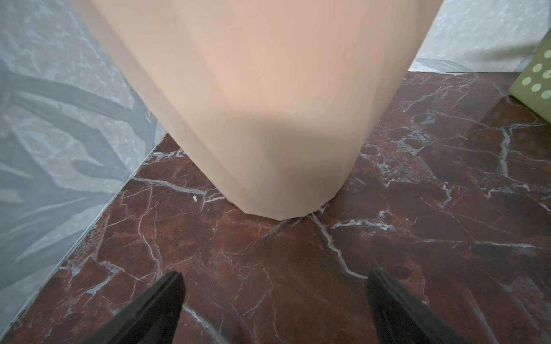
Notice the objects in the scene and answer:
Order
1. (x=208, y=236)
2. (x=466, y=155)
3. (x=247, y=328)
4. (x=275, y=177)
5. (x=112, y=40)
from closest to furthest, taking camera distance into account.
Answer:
(x=112, y=40)
(x=275, y=177)
(x=247, y=328)
(x=208, y=236)
(x=466, y=155)

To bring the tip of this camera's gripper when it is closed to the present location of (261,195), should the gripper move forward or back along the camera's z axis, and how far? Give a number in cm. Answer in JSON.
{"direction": "forward", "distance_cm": 4.8}

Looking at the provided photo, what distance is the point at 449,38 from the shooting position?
1.059 ft

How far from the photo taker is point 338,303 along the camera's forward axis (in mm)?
145

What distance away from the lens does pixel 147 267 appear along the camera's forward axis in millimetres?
175

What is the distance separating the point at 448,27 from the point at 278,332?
46.7 cm

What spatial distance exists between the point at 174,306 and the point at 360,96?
123 mm

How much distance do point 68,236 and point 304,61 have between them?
344mm

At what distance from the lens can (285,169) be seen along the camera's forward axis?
11.5cm

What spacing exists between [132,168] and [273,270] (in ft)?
0.95

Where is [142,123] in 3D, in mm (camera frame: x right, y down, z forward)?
(-224, -76, 328)

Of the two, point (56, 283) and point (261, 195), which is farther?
point (56, 283)

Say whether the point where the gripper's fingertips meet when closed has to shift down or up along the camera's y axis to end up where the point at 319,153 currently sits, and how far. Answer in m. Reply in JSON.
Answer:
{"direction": "up", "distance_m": 0.060}

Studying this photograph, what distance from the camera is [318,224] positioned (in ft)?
0.60

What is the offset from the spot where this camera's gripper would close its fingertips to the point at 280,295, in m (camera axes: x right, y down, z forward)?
(0.005, 0.041, 0.057)

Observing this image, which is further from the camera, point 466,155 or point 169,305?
point 466,155

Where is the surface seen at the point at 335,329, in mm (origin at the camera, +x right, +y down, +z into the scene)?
(43, 105, 136)

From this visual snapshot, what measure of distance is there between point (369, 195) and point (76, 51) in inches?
14.75

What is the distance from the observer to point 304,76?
0.07m

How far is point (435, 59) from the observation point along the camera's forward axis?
34.6cm

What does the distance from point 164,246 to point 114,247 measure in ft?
0.17

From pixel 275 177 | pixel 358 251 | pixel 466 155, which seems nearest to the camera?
pixel 275 177

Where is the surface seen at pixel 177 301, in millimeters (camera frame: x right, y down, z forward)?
(-46, 58, 92)

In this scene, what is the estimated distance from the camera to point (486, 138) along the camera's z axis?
229 millimetres

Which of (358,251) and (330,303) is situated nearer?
(330,303)

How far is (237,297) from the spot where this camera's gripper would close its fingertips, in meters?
0.08

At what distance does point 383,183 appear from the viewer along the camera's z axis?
0.20 meters
